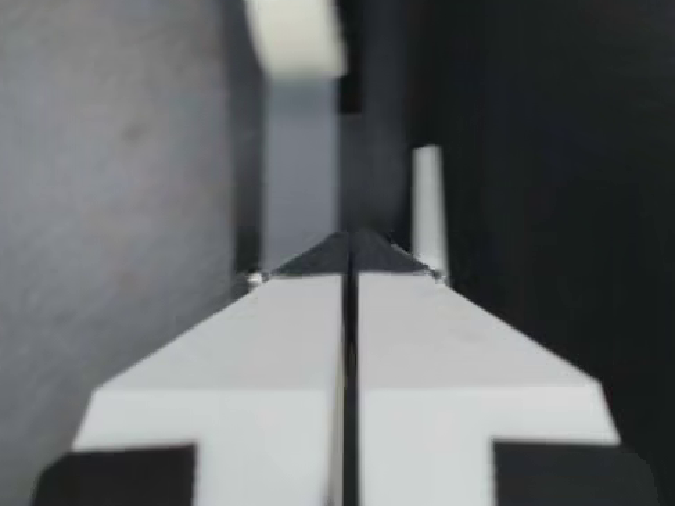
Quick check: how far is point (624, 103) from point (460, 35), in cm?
5.5 centimetres
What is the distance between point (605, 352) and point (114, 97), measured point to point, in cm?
18.4 centimetres
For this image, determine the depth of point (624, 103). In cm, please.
27.3 centimetres
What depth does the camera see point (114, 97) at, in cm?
30.5 centimetres
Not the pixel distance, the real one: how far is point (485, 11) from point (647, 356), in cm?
11.9 centimetres
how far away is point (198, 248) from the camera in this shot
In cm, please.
29.9 centimetres
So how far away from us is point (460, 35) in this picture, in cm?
28.1 centimetres
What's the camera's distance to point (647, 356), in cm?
27.2 centimetres
